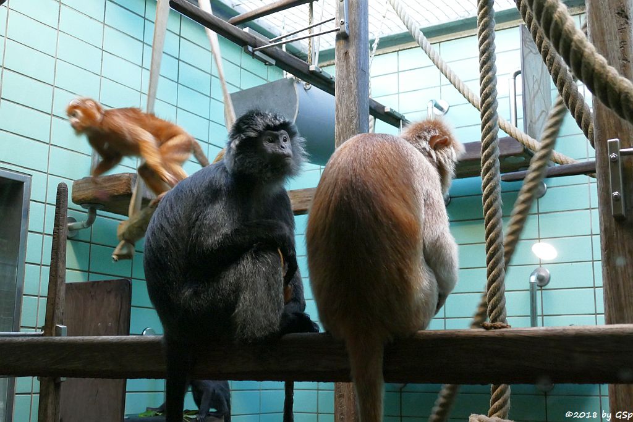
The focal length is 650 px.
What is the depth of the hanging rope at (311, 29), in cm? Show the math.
Opposite edges: (312, 2), (311, 64)
Actual size ~ 36.7 cm
Size in pixels = sqrt((312 - 311)**2 + (64 - 2)**2) = 62 px
Depth = focal length * actual size / size in pixels = 650 * 36.7 / 62 = 384.8 cm
